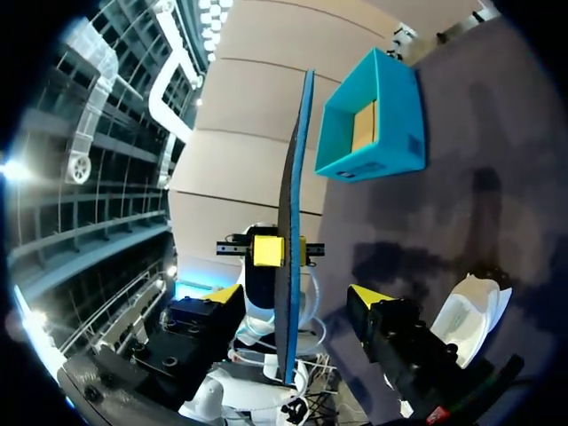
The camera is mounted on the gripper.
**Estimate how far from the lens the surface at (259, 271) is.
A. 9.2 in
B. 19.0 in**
A

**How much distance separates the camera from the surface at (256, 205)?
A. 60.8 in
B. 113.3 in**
A

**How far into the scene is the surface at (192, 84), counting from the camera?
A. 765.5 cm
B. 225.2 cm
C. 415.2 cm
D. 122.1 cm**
C

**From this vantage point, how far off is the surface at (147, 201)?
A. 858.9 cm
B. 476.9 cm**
B

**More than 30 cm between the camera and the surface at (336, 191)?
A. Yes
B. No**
A

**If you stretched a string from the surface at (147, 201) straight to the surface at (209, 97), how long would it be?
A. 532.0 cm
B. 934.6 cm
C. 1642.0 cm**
A

